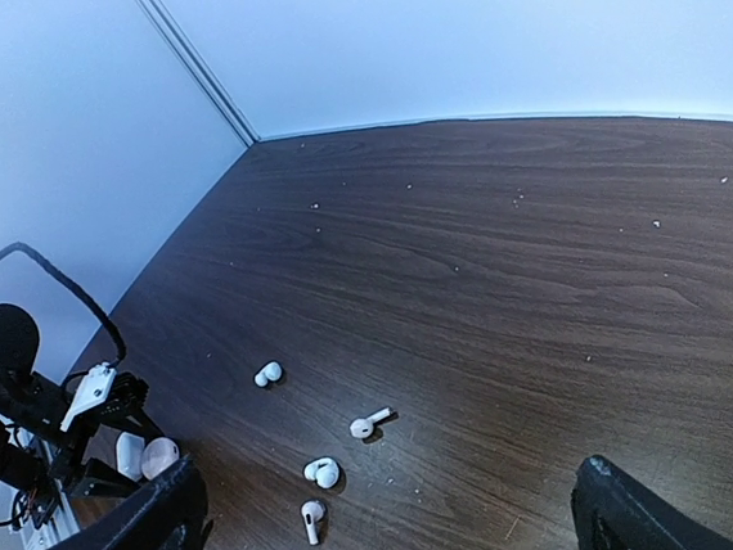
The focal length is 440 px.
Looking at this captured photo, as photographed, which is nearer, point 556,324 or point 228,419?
point 556,324

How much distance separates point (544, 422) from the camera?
260 millimetres

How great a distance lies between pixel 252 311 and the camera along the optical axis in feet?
1.607

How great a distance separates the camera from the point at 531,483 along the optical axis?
238 mm

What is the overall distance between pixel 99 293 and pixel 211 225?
280 millimetres

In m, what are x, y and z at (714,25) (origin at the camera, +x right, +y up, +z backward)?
(0.337, 0.241, -0.278)

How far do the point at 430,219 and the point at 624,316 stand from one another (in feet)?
0.742

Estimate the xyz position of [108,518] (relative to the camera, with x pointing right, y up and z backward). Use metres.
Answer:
(-0.050, -0.047, -0.065)

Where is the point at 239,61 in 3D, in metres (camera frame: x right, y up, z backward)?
(-0.242, 0.400, -0.731)

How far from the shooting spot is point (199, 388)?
1.468 ft

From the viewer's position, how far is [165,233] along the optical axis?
0.825 metres

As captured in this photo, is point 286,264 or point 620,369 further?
point 286,264

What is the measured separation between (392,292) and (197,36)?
0.686 meters

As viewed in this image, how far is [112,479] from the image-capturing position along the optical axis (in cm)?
32.0

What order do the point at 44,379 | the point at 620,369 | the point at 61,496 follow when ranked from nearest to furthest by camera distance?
the point at 620,369 → the point at 44,379 → the point at 61,496

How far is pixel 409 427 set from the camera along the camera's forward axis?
307mm

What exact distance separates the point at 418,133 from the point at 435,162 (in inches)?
3.60

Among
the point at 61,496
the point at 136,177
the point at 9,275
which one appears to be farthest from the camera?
the point at 136,177

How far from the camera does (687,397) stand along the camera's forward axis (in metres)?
0.216

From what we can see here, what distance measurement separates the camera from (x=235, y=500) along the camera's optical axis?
1.089ft

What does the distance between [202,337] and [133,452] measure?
165 millimetres

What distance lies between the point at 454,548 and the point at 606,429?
12.1 cm

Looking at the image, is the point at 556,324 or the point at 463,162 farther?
the point at 463,162
